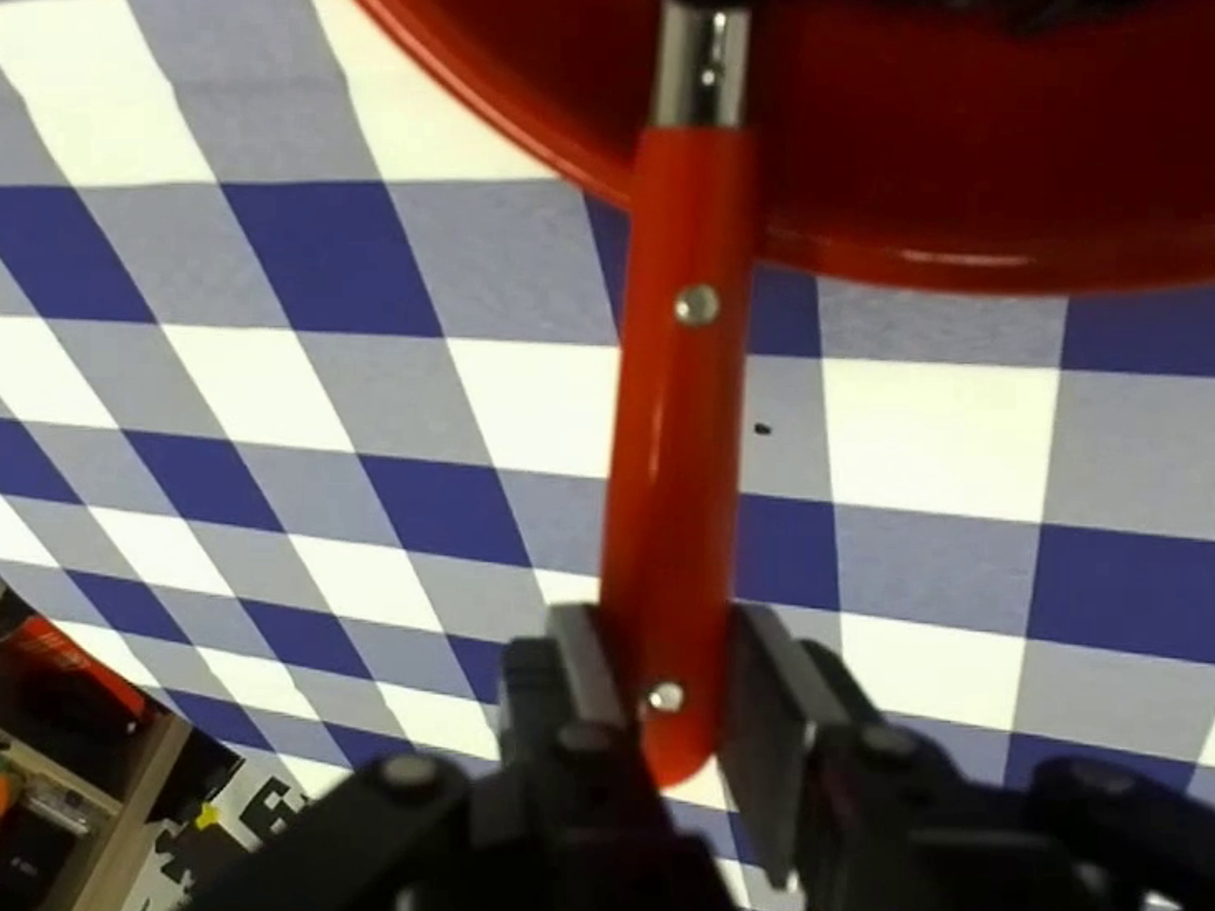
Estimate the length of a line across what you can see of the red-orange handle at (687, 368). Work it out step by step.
Physical size ≈ 1.6 cm
Opposite edges: (618, 364), (743, 373)
Apparent size = √((743 − 618)² + (373 − 364)²) = 125 px
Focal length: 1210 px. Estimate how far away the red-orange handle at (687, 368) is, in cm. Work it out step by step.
Distance = focal length × physical size ÷ apparent size = 1210 × 1.6 ÷ 125 = 15.5 cm
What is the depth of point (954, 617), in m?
0.286
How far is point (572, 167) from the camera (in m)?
0.159
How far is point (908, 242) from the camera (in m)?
0.152
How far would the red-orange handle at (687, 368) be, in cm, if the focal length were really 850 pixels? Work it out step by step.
Distance = focal length × physical size ÷ apparent size = 850 × 1.6 ÷ 125 = 10.9 cm
